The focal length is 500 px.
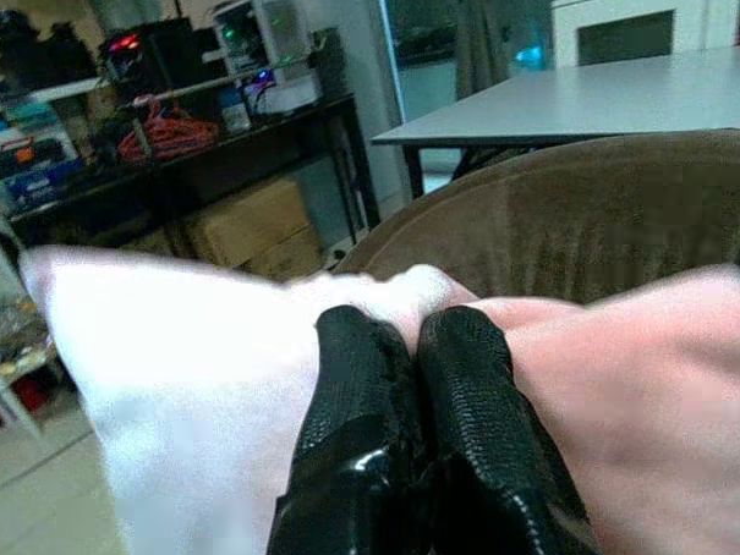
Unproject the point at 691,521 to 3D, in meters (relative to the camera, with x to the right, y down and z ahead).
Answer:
(0.056, 0.042, 0.086)

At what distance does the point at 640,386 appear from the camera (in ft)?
0.283

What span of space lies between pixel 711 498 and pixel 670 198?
585mm

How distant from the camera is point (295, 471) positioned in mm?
63

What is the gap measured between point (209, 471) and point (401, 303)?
51mm

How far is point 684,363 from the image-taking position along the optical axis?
8.7cm

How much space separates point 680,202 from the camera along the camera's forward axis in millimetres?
567

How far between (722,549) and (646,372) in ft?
0.104

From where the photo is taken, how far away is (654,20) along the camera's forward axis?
3.737 ft

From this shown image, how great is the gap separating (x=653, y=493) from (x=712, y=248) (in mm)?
556

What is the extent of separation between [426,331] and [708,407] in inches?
1.97

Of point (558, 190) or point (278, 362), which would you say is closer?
point (278, 362)

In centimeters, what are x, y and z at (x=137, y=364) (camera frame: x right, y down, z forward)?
(-5.1, 1.9, 10.7)

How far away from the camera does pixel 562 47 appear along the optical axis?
1.305m

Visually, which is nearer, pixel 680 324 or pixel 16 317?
pixel 680 324

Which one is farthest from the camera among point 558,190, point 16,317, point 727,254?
point 16,317

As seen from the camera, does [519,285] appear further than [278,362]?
Yes

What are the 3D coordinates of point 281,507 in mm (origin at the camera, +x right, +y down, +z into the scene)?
(-11, 29, 61)

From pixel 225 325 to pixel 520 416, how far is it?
0.070 metres

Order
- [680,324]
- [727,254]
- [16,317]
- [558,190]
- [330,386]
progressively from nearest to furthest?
[330,386] → [680,324] → [727,254] → [558,190] → [16,317]

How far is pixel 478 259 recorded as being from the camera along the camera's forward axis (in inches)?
27.85

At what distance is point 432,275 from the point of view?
0.356ft

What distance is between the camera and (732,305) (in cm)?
9.0
